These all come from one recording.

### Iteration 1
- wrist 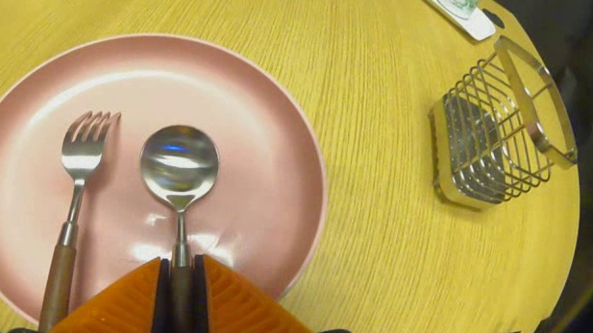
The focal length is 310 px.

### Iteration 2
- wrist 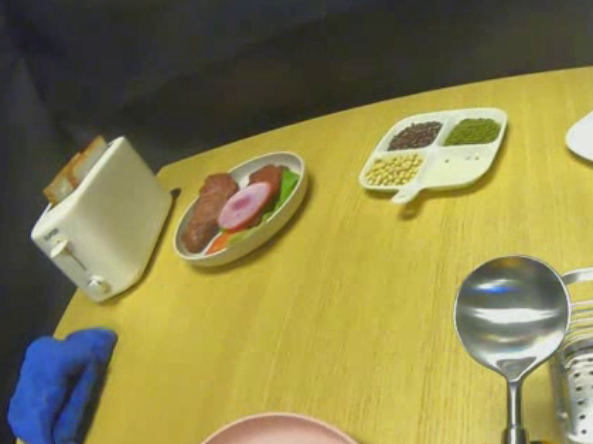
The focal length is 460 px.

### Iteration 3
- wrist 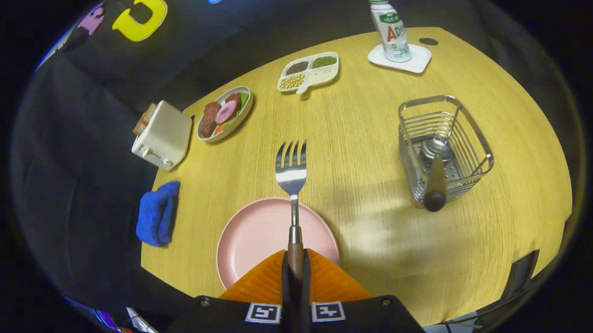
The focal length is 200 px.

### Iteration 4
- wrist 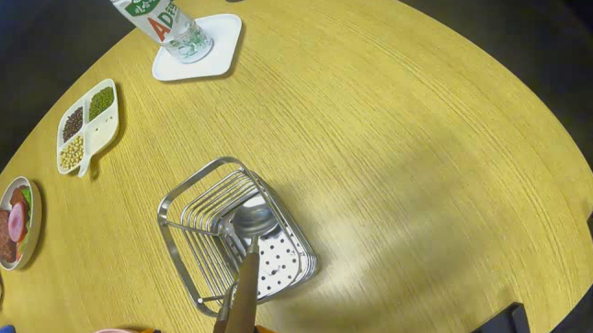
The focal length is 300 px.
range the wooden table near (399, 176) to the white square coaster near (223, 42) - 32 cm
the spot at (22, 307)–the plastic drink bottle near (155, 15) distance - 60 cm
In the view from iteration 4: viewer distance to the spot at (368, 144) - 29 cm
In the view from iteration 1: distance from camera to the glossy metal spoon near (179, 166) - 16 cm
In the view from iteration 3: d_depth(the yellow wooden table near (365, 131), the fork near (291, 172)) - 15 cm
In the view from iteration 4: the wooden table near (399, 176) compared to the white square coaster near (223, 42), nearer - The wooden table
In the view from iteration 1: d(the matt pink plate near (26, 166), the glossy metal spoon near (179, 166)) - 9 cm
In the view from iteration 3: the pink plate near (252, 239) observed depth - 28 cm
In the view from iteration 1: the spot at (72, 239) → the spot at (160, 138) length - 8 cm
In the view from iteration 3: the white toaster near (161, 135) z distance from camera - 46 cm
